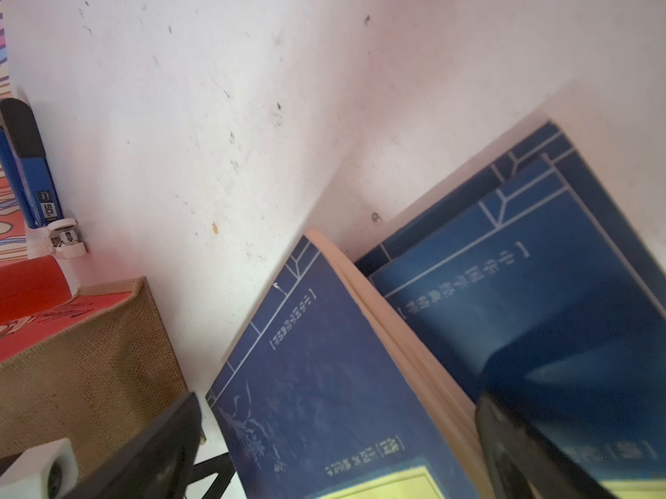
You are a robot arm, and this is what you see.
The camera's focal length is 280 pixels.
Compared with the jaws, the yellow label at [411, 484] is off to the right.
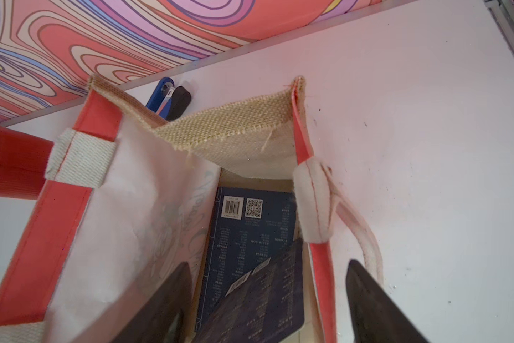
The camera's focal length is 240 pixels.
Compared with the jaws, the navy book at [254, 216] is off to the left.
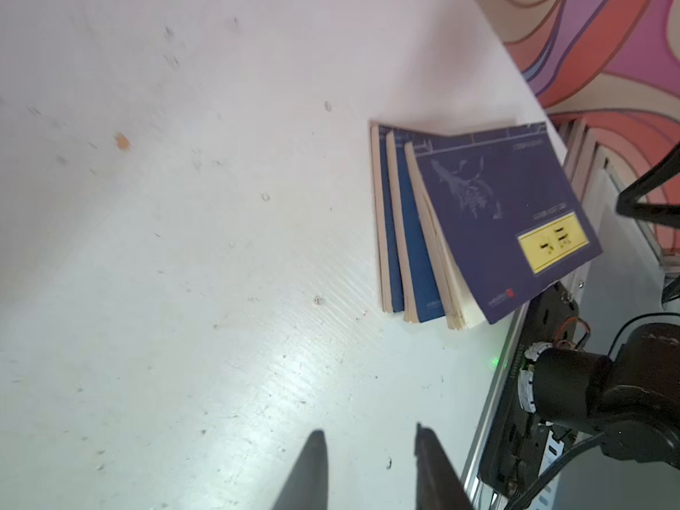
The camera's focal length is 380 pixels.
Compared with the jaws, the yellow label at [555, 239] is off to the right.
